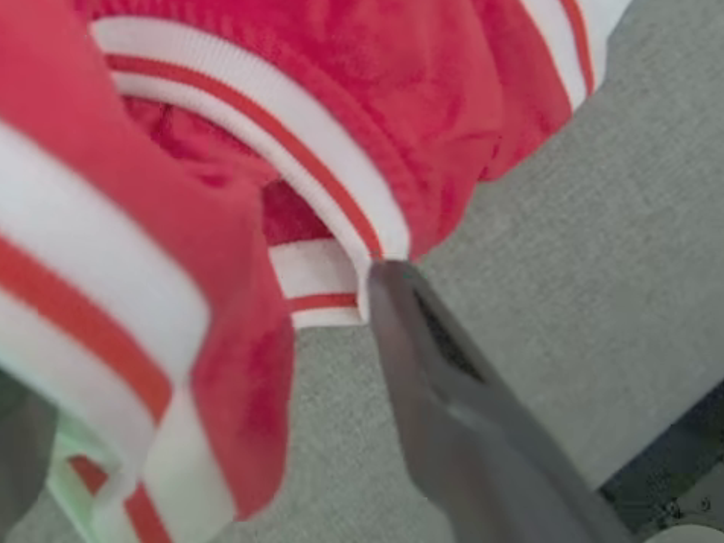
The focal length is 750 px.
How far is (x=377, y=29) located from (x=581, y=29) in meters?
0.062

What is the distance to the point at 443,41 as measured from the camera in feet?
0.512

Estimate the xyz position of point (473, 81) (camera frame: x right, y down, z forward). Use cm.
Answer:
(2.4, -4.1, 16.3)

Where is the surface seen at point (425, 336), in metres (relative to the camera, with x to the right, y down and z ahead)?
(0.007, 0.007, 0.088)

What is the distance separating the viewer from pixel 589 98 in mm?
202

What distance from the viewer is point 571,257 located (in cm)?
21.0

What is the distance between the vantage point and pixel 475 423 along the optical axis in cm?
7.7

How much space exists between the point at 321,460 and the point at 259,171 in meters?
0.080

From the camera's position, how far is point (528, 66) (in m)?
0.179

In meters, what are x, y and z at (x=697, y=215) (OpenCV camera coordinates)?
(0.092, -0.017, 0.226)

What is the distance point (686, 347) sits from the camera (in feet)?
0.767

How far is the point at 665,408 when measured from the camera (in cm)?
23.5

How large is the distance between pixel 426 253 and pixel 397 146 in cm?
4.1

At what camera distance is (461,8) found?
0.160 metres

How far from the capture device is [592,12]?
0.603 ft

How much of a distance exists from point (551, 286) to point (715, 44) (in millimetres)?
82

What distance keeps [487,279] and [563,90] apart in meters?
0.050
